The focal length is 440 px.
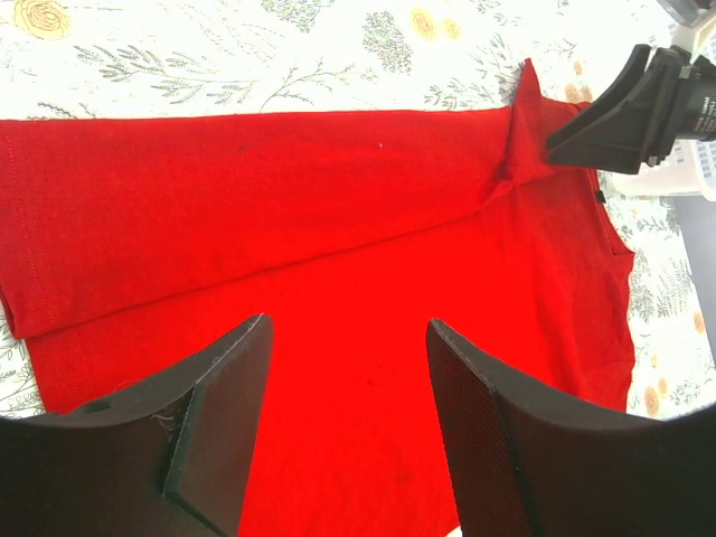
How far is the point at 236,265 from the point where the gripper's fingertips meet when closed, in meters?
0.146

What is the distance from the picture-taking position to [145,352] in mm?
241

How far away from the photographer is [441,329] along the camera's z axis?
129 mm

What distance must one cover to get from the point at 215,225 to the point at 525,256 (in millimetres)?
313

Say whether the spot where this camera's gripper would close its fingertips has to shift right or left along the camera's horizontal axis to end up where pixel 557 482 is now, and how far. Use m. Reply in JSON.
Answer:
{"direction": "right", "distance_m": 0.028}

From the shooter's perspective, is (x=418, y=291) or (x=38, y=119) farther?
(x=418, y=291)

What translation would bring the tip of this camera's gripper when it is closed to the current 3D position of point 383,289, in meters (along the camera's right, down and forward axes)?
(0.028, -0.005, 0.190)

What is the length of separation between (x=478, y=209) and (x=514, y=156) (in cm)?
8.1

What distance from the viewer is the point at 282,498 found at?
0.271 metres

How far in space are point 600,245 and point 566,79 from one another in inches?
8.63

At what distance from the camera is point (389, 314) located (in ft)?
1.112

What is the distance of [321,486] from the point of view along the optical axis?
28.7 cm

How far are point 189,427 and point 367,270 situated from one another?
262mm

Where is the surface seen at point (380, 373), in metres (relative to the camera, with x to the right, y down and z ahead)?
(0.024, 0.075, 0.326)

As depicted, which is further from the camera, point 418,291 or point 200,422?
point 418,291

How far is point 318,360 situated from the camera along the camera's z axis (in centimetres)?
29.9

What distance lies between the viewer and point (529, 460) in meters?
0.062

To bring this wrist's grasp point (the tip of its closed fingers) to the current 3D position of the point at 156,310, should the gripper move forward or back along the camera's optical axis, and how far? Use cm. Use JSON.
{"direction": "forward", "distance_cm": 9.8}

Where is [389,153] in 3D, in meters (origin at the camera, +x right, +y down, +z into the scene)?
(0.033, -0.098, 0.361)

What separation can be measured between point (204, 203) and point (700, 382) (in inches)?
29.40

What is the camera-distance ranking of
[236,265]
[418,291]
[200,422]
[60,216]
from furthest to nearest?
[418,291], [236,265], [60,216], [200,422]

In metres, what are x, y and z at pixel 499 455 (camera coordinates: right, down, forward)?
(0.026, 0.031, 0.074)

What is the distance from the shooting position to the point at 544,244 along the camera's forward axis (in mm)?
459

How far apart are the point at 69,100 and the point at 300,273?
167 millimetres

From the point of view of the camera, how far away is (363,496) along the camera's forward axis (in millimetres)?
302

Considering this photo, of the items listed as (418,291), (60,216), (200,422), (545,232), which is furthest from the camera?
(545,232)

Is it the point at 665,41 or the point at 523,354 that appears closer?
the point at 523,354
